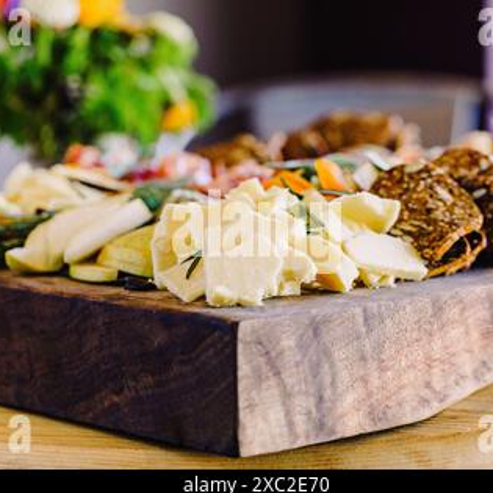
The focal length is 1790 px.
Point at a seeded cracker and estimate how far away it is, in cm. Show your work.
Pixel: (434, 216)
Opposite edges: (395, 168), (471, 263)
Span in the image = √((471 − 395)² + (263 − 168)²) = 122 px
Real span ≈ 5.6 cm
Depth = focal length × real span ÷ span in the image = 1790 × 5.6 ÷ 122 = 82.2 cm
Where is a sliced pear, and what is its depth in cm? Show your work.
Pixel: (57, 237)
Opposite edges: (10, 268), (119, 197)
Span in the image = √((119 − 10)² + (268 − 197)²) = 130 px
Real span ≈ 6.0 cm
Depth = focal length × real span ÷ span in the image = 1790 × 6.0 ÷ 130 = 82.6 cm
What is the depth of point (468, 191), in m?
0.85
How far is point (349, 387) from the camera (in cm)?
73.3
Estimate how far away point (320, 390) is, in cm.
72.2
